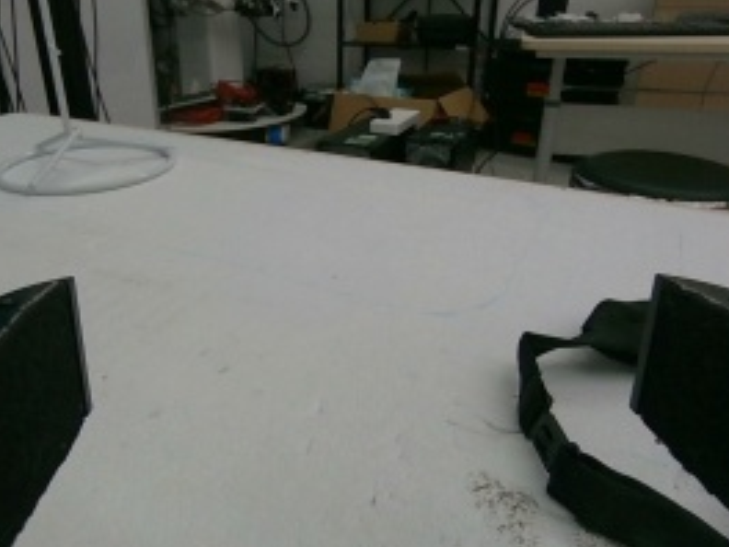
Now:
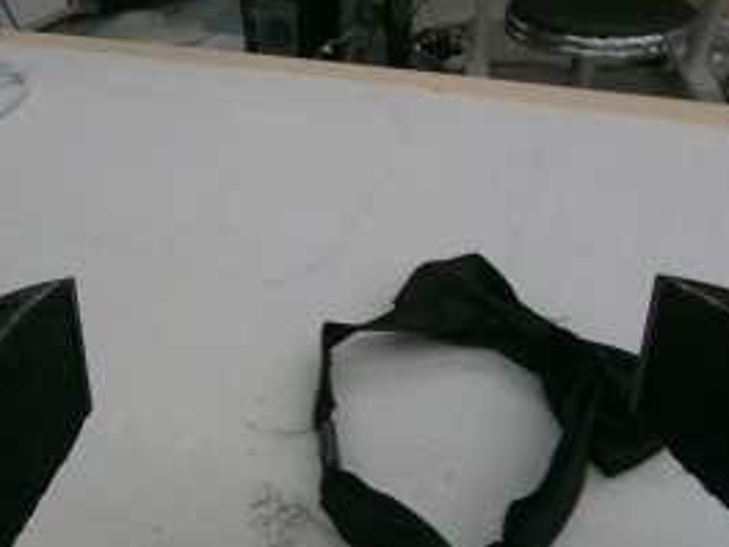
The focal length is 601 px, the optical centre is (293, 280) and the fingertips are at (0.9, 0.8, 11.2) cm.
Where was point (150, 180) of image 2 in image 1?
[302, 232]
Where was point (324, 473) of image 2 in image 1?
[546, 464]
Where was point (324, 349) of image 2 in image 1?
[524, 359]
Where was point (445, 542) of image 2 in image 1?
[711, 528]
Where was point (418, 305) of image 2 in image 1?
[612, 328]
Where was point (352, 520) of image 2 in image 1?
[595, 503]
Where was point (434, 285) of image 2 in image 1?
[623, 316]
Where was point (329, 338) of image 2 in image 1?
[529, 349]
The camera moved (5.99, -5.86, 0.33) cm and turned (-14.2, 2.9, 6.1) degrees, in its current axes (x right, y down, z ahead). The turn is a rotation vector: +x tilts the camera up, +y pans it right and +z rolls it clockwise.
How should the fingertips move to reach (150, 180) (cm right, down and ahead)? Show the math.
In image 1: (302, 232)
Lens distortion: small
Without the rotation = (302, 232) rotated by (14.2, -2.9, -6.1) degrees = (257, 77)
Parallax in x = 257 - 150 = 107 px
Pixels from centre = 257 - 293 = -36 px
Depth = (focal length * move right - pixels from centre * move ahead) / parallax = (601 * 5.99 - (-36) * 0.33) / 107 = (3599.99 - (-11.88)) / 107 = 3611.87 / 107 = 33.8 cm
Right of the camera = (x - centre x) * depth / focal length = (150 - 293) * 33.8 / 601 = -8.0 cm
Down from the camera = (y - centre y) * depth / focal length = (180 - 280) * 33.8 / 601 = -5.6 cm
Offset = (right, down, depth) - fingertips = (-8.0, -5.6, 33.8) - (0.9, 0.8, 11.2) = (-8.9, -6.4, 22.6) cm
Would the fingertips close on that exact spot? no
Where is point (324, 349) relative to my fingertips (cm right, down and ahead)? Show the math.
In image 1: (524, 359)
Lens distortion: small
Without the rotation = (524, 359) rotated by (14.2, -2.9, -6.1) degrees = (489, 186)
Parallax in x = 489 - 324 = 165 px
Pixels from centre = 489 - 293 = 196 px
Depth = (focal length * move right - pixels from centre * move ahead) / parallax = (601 * 5.99 - 196 * 0.33) / 165 = (3599.99 - 64.68) / 165 = 3535.31 / 165 = 21.4 cm
Right of the camera = (x - centre x) * depth / focal length = (324 - 293) * 21.4 / 601 = 1.1 cm
Down from the camera = (y - centre y) * depth / focal length = (349 - 280) * 21.4 / 601 = 2.5 cm
Offset = (right, down, depth) - fingertips = (1.1, 2.5, 21.4) - (0.9, 0.8, 11.2) = (0.2, 1.7, 10.2) cm
Would the fingertips close on that exact spot? no
